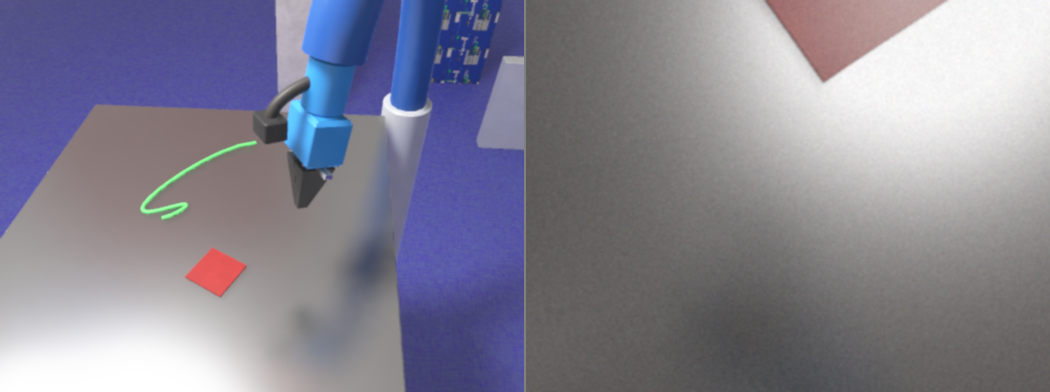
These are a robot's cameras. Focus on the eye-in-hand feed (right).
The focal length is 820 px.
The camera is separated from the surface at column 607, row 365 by 21.6 cm.
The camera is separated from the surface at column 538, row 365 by 21.6 cm.
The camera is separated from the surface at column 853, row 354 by 21.9 cm.
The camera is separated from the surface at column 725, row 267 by 21.8 cm.
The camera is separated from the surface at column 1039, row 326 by 22.0 cm.
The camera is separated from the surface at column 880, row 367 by 21.9 cm.
